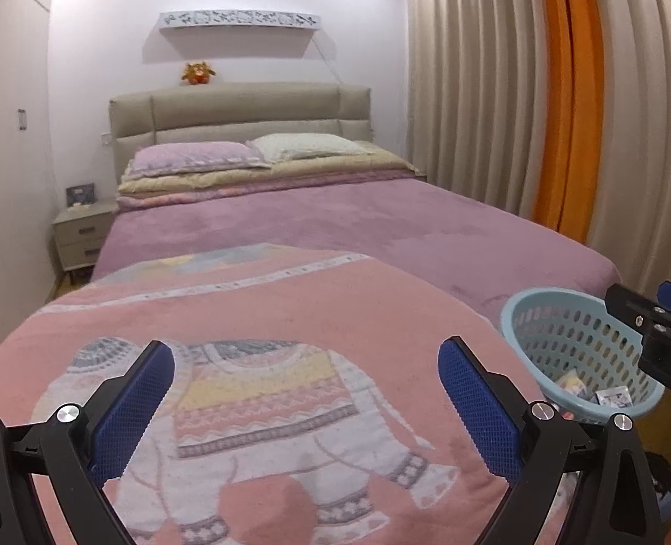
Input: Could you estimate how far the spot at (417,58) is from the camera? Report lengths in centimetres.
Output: 230 cm.
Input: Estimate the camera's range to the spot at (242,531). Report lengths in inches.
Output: 6 in.
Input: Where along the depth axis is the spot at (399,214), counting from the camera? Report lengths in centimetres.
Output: 133 cm.
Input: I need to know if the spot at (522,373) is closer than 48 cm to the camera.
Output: Yes.
